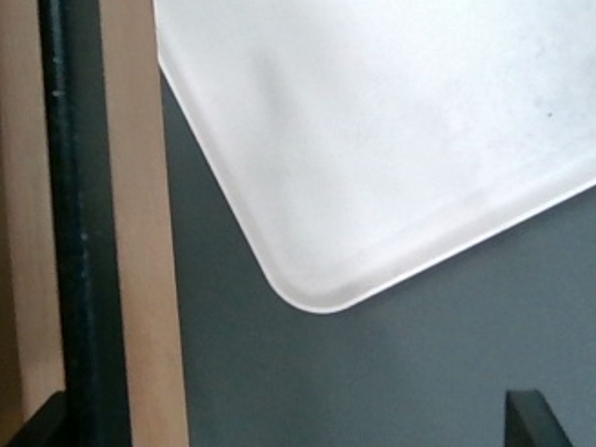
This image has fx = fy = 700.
<question>Between pixel (82,193) and pixel (531,197), what's closest to the camera?</question>
<answer>pixel (82,193)</answer>
<question>Work out how far the tray near (437,0) is from the camera's viewpoint.</question>
<answer>about 38.0 cm</answer>
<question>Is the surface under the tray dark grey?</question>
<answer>Yes, it's dark grey.</answer>
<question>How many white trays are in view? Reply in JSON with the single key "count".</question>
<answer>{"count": 1}</answer>
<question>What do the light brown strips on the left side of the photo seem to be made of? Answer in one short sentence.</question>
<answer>They seem to be made of wood.</answer>
<question>Determine whether the spot near (82,273) is positioned farther from the camera than pixel (175,8). Yes or no?</question>
<answer>no</answer>
